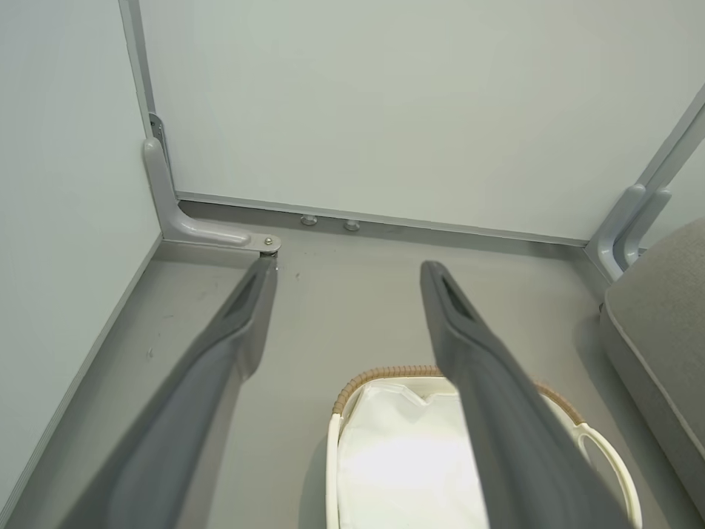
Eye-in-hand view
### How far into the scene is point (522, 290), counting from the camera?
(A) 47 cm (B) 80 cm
B

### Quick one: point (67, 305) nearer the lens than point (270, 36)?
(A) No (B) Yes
B

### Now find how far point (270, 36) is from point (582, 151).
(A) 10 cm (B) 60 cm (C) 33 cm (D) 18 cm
B

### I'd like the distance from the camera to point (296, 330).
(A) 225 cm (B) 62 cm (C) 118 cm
B

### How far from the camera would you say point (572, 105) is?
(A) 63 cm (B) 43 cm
A

